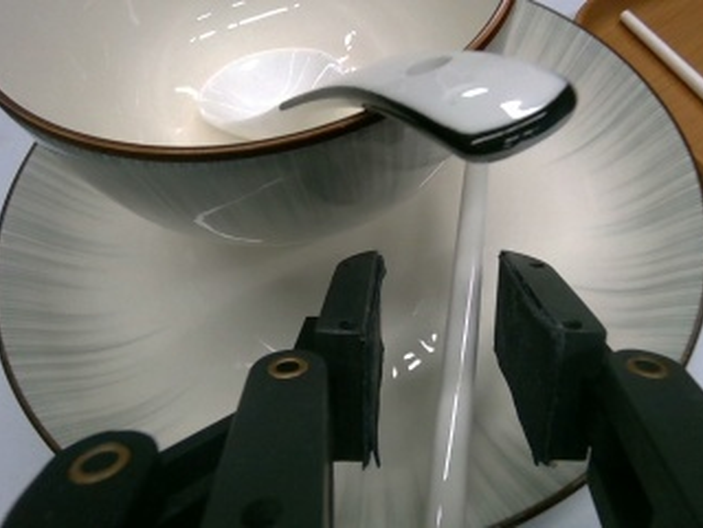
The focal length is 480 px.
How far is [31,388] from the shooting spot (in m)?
0.11

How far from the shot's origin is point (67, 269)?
133mm

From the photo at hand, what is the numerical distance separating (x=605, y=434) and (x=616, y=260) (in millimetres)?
74

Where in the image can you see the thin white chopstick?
[462,331]

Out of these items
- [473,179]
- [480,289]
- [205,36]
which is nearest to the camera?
[480,289]

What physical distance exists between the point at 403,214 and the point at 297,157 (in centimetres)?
7.3

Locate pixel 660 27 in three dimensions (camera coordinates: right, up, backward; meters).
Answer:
(0.123, 0.095, -0.180)

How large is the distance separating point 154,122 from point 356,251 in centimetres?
6.4

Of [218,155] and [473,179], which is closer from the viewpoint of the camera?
[218,155]

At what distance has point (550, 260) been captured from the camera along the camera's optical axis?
13.2 centimetres

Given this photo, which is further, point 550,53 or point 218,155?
point 550,53

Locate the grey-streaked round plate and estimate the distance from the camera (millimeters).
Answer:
(124, 306), 135 millimeters

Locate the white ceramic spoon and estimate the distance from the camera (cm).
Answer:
(453, 93), 5.6 cm

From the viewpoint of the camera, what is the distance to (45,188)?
0.452 feet

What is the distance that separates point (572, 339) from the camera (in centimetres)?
6.6

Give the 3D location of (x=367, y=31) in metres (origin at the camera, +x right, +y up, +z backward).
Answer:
(0.005, 0.069, -0.142)

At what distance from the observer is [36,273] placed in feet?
0.42

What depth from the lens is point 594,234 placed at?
131 millimetres

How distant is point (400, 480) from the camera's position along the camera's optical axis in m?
0.10
